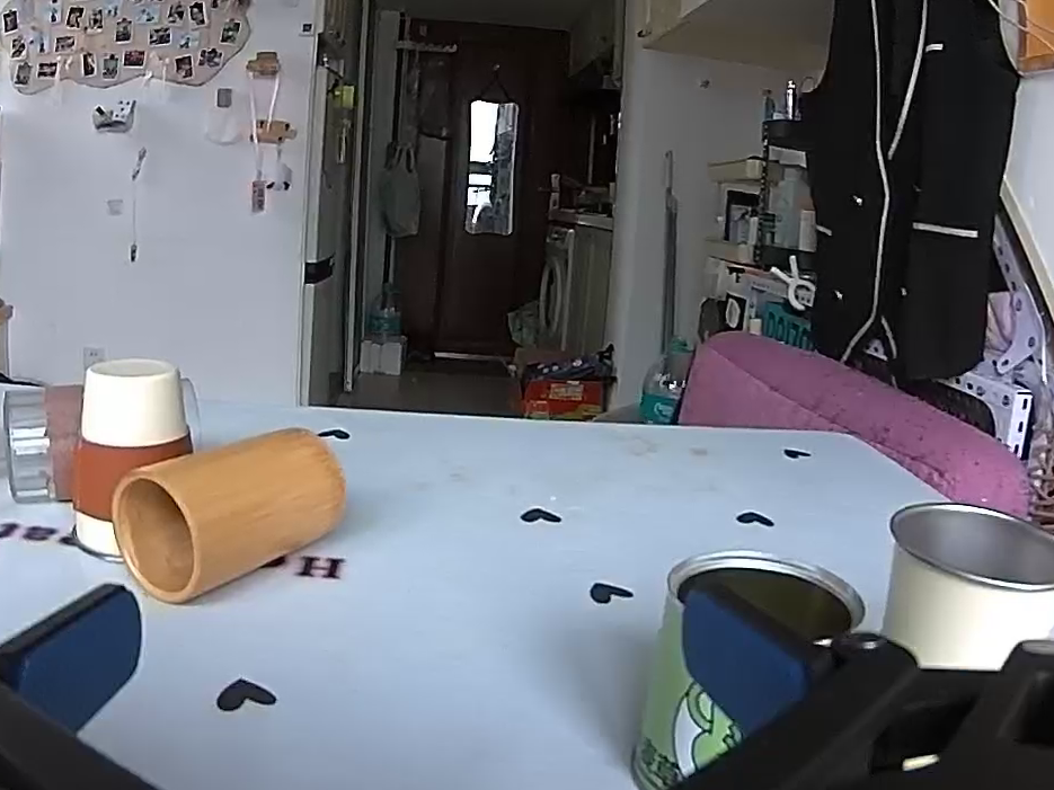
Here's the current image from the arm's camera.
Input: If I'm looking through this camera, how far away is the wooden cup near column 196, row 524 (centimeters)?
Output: 37.3 centimeters
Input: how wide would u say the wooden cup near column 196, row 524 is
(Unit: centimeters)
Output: 6.4 centimeters
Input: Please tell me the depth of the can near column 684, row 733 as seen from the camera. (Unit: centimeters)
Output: 25.3 centimeters
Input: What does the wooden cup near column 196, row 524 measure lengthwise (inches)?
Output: 4.9 inches
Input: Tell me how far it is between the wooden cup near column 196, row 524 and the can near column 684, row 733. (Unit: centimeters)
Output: 23.1 centimeters
